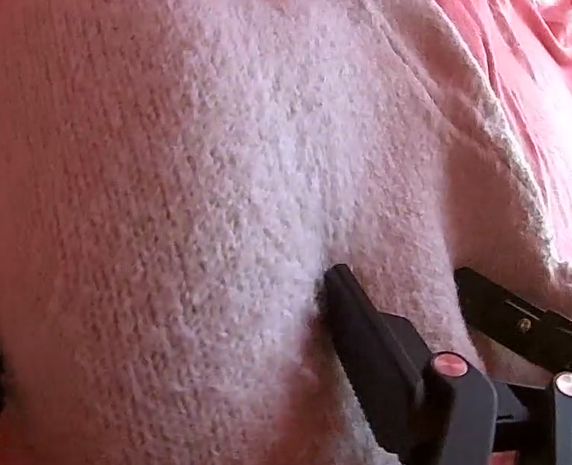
Q1. Now determine: point (58, 337) or point (473, 34), which is farther from the camera?
A1. point (473, 34)

Q2. I'd like the distance from the camera to point (145, 137). I need it in mm. Just the number.
A2. 94

Q3. Roughly how far is point (58, 337) from point (106, 273) in the actual scene? I need it in mm. Just the number.
A3. 16

Q4. Now find how far point (196, 432) is from point (145, 137). I need it in mm. Just the number.
A4. 63

